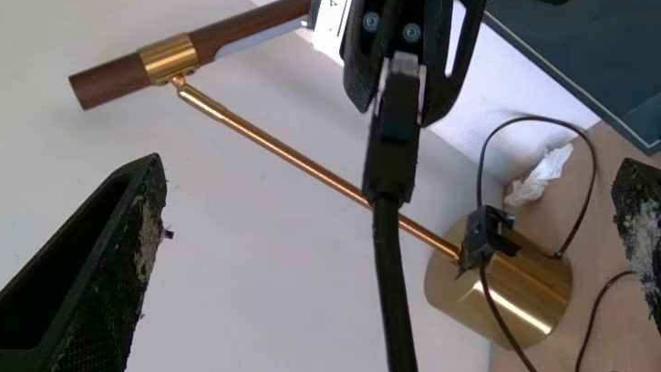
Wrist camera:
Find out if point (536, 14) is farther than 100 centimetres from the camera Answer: no
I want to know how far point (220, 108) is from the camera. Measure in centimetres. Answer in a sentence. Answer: The depth at point (220, 108) is 58.6 centimetres.
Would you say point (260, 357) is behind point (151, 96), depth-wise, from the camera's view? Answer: no
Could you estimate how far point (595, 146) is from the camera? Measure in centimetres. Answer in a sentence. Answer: The range from the camera to point (595, 146) is 72.0 centimetres.
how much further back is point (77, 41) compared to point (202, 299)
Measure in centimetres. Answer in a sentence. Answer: Relative to point (202, 299), point (77, 41) is further back by 8.0 centimetres.
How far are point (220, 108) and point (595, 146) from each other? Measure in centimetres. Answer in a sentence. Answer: The distance from point (220, 108) to point (595, 146) is 45.3 centimetres.
